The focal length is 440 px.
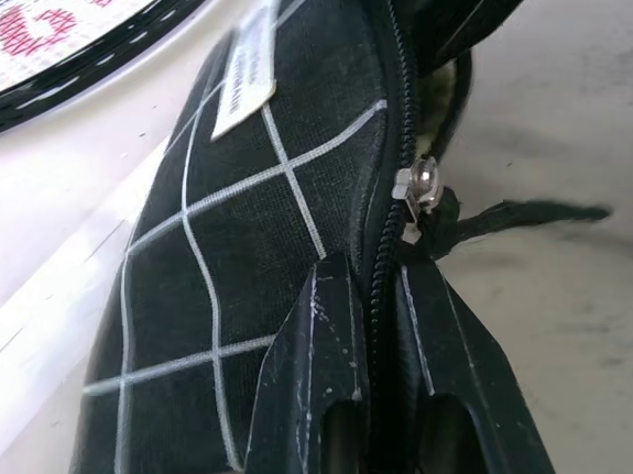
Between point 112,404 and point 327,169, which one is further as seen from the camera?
point 112,404

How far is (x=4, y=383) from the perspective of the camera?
0.17m

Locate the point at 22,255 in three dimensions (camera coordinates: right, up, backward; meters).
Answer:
(-0.145, -0.009, -0.215)

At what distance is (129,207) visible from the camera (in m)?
0.21

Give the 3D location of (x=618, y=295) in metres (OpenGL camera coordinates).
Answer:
(0.089, -0.017, -0.125)

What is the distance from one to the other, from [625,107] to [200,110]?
0.16 metres

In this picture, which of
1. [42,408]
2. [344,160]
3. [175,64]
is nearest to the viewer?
[344,160]

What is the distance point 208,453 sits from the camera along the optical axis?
0.10 meters

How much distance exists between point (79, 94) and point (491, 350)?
1.045ft

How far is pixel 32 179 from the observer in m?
0.25

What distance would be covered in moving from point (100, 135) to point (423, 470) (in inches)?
10.37

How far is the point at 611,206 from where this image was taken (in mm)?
141

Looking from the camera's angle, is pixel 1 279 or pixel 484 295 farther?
pixel 1 279

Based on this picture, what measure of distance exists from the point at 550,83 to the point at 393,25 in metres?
0.12

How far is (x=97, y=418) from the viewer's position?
13.7 cm

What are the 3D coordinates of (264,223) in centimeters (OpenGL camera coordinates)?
(-1.3, 0.3, -11.3)

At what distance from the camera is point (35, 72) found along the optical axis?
0.31m

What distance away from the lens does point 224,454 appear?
101mm

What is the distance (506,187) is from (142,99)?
0.741 feet

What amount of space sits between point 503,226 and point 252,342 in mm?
94

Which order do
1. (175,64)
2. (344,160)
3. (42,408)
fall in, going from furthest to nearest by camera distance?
(175,64) > (42,408) > (344,160)

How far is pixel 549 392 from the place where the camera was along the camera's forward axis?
115 millimetres
